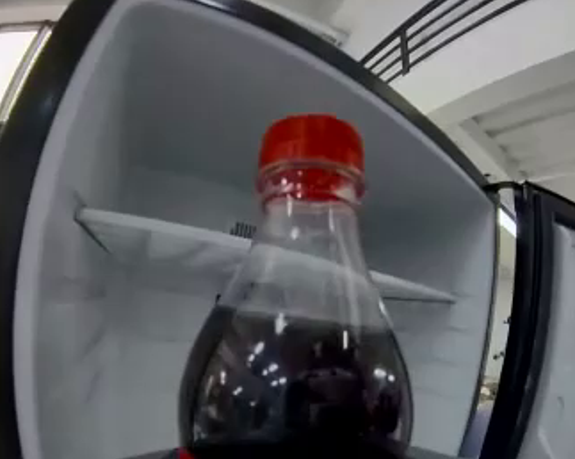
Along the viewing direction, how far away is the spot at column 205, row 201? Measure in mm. 319 mm
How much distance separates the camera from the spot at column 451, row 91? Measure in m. 1.554 m
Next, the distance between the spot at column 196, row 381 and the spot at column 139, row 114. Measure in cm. 20.9 cm
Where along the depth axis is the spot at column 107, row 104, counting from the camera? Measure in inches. 5.3 in
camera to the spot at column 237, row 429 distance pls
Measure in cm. 6.3 cm
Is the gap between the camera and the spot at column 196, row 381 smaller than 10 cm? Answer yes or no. Yes
